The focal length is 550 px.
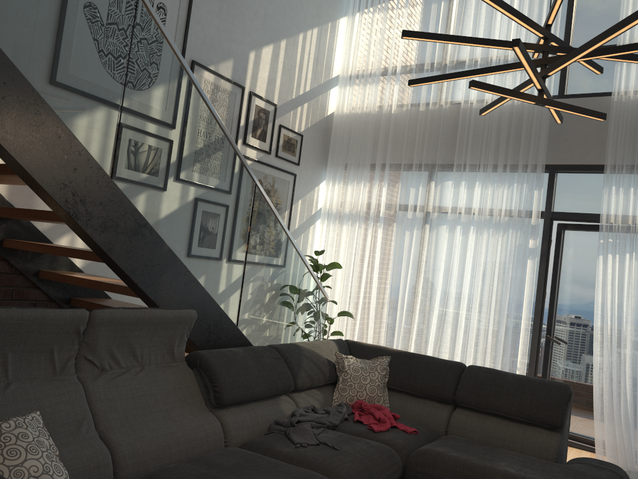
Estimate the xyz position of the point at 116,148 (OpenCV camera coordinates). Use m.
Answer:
(-0.96, -0.43, 2.61)

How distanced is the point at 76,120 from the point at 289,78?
11.3 feet

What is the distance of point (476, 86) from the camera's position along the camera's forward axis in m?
1.97

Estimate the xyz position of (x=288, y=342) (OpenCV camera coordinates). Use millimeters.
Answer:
(-215, 735, 3938)

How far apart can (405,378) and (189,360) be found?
1.53 metres

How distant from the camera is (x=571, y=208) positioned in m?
5.08

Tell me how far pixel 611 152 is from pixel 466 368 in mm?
2399

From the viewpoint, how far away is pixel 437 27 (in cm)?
579

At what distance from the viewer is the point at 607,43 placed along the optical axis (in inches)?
200

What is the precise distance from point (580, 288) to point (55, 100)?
461 centimetres

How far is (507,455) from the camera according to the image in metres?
2.96

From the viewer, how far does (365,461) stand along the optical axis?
260 cm

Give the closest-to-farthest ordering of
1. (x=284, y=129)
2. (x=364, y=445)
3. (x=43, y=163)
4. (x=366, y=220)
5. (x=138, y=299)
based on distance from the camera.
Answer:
(x=43, y=163) → (x=364, y=445) → (x=138, y=299) → (x=284, y=129) → (x=366, y=220)

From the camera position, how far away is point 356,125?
607 centimetres

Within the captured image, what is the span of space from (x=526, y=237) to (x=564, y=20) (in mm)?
2146

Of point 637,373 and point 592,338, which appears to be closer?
point 637,373

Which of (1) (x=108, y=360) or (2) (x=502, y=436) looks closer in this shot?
(1) (x=108, y=360)

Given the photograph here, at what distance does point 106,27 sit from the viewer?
252 cm

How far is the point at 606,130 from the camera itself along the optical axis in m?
4.88

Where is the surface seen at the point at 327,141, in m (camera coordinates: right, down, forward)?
(0.10, -1.11, 6.29)

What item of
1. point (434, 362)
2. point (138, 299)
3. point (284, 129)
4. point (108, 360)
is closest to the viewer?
point (108, 360)

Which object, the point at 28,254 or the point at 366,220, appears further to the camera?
the point at 366,220

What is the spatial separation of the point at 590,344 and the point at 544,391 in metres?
2.01
